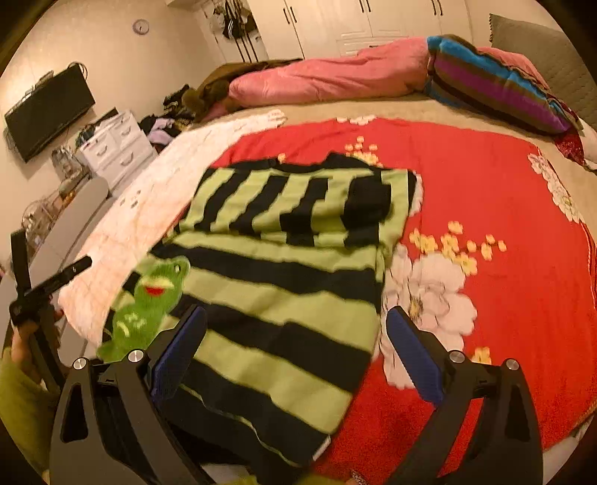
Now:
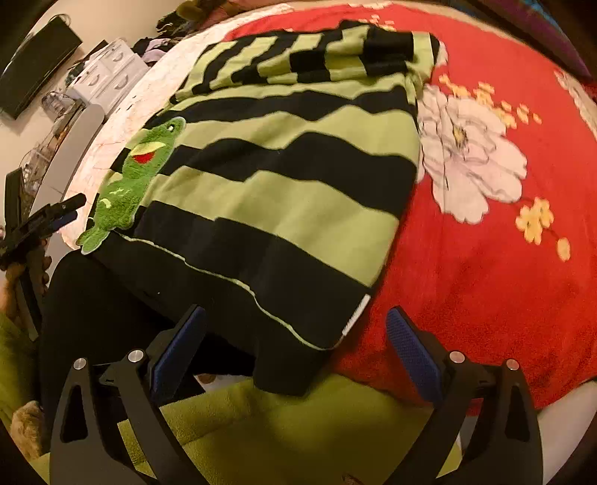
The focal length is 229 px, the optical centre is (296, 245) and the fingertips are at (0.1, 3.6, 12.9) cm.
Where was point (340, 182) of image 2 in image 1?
[313, 368]
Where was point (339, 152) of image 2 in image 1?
[315, 343]
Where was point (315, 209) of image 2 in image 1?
[296, 388]
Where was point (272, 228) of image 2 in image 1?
[266, 389]
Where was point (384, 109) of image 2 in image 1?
[353, 297]
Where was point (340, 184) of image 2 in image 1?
[314, 369]
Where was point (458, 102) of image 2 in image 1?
[424, 262]
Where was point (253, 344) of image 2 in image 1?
[255, 458]
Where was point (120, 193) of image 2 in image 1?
[136, 322]
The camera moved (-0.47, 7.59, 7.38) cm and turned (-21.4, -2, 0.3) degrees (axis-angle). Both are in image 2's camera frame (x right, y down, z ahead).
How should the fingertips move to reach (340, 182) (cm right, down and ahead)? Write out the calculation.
In image 1: (313, 368)
Lens distortion: too large to triangulate
Depth by eye ≈ 13.9 cm
Right of the camera ≈ 2.8 cm
Down from the camera ≈ -4.0 cm
From the fingertips = (right, down, depth) - fingertips = (2.8, -4.0, 13.9) - (0.1, 3.6, 12.9) = (2.7, -7.6, 1.0) cm
If I closed now, would that point be between the fingertips? no
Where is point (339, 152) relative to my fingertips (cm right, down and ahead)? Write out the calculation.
In image 1: (315, 343)
Lens distortion: too large to triangulate
Depth by eye ≈ 14.5 cm
Right of the camera ≈ 2.9 cm
Down from the camera ≈ -6.4 cm
From the fingertips = (right, down, depth) - fingertips = (2.9, -6.4, 14.5) - (0.1, 3.6, 12.9) = (2.8, -10.0, 1.6) cm
If I closed now, would that point be between the fingertips? no
